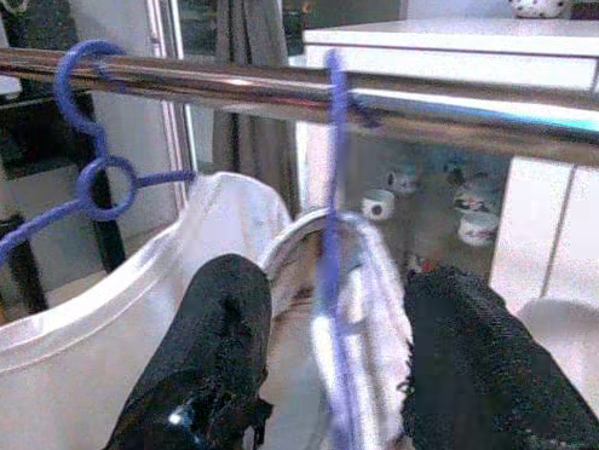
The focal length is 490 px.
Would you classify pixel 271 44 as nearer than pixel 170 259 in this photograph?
No

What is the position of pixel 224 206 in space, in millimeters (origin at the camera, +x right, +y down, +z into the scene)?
(-56, -14, 360)

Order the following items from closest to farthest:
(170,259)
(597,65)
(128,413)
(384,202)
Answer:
1. (128,413)
2. (170,259)
3. (597,65)
4. (384,202)

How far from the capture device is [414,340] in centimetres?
9.1

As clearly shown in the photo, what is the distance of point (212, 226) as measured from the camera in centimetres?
35.2

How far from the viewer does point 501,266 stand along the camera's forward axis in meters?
0.598

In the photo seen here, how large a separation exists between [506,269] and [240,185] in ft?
1.261

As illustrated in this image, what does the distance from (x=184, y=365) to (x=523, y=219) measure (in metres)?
0.562

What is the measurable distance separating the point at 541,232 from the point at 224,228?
0.380 m

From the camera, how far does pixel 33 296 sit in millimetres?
472

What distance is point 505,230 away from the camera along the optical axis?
57.7 centimetres

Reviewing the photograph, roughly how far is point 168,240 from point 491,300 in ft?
0.910

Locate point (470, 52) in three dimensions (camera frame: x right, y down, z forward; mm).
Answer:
(182, -184, 520)

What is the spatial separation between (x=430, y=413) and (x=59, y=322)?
261mm

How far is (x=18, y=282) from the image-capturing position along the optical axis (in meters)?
0.464

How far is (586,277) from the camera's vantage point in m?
0.536

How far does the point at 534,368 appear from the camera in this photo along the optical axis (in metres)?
0.066

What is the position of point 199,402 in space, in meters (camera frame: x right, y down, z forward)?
(-0.013, 0.023, 0.061)

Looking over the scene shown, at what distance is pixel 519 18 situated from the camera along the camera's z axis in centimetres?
80.6

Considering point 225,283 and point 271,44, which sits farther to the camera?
point 271,44

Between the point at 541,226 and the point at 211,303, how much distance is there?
0.550 metres

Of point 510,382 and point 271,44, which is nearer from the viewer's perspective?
point 510,382

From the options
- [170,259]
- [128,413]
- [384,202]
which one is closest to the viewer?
[128,413]
